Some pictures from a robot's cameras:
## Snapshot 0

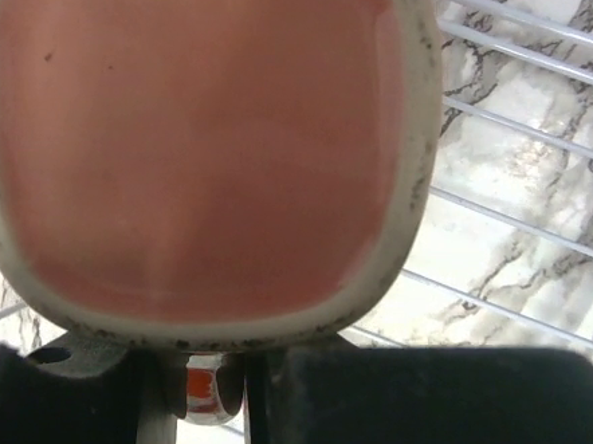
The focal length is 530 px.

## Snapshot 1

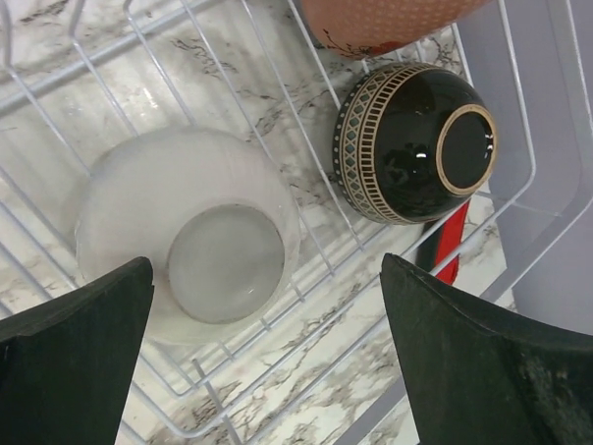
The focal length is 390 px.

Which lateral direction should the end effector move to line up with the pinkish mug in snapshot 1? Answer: right
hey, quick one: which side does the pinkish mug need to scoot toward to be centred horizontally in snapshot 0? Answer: right
